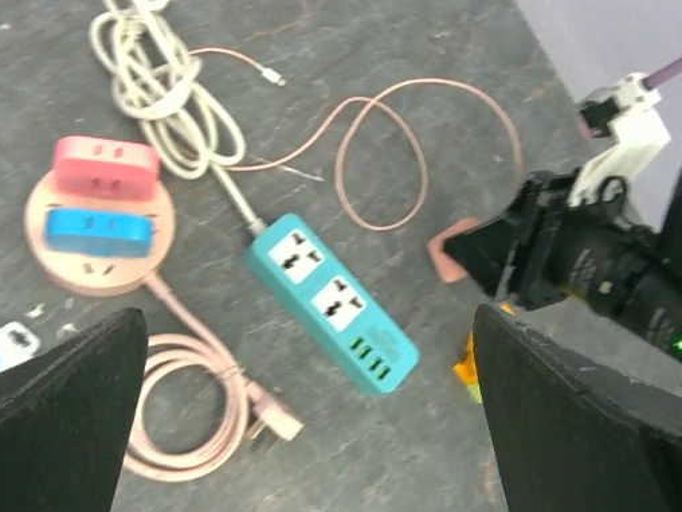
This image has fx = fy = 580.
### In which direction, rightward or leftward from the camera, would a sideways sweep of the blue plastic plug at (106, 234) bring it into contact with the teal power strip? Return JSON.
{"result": "rightward"}

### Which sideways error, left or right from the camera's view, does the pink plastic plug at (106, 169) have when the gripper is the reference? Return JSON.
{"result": "left"}

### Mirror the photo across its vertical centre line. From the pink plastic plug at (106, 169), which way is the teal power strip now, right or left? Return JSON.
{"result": "left"}

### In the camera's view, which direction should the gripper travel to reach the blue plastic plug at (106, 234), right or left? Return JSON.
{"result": "left"}

